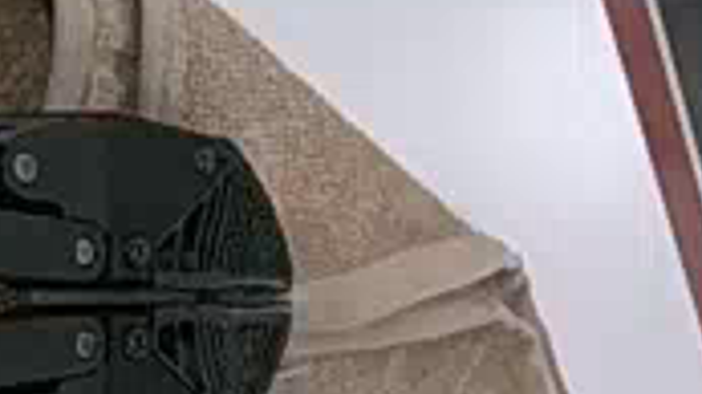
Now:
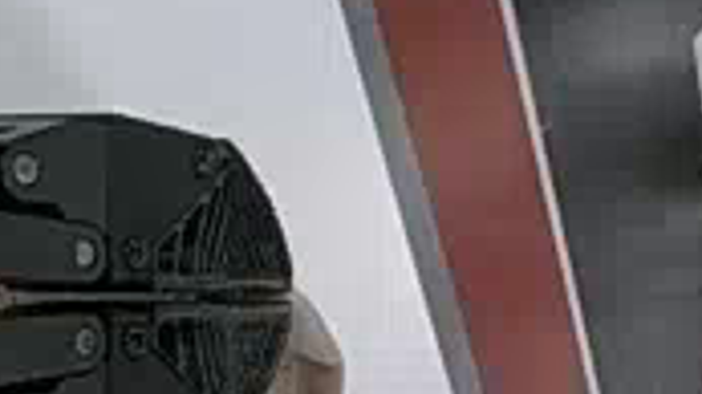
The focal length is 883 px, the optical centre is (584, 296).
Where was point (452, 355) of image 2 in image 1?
hidden
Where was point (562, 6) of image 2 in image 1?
out of view
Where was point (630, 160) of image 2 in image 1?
out of view
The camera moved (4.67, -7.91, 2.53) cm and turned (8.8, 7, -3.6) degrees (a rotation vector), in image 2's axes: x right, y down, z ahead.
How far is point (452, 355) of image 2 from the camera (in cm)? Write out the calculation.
In image 1: hidden, so can't triangulate
Depth ≈ 234.8 cm
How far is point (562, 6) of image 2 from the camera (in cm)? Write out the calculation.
In image 1: out of view, so can't triangulate
Depth ≈ 356.1 cm
